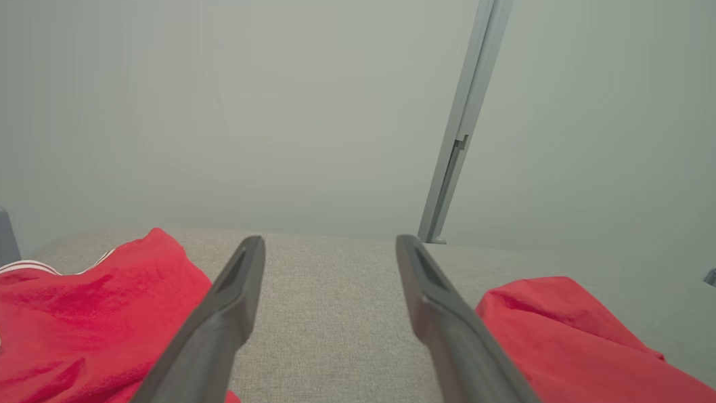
### So how far away from us is the point at x=698, y=162 in this picture?
The camera is 88 centimeters from the point at x=698, y=162.

### Range to the point at x=583, y=384?
Roughly 23 centimeters from the viewpoint.

### The point at x=237, y=227 and the point at x=269, y=381: which of them is farther from the lens?
The point at x=237, y=227 is further away.

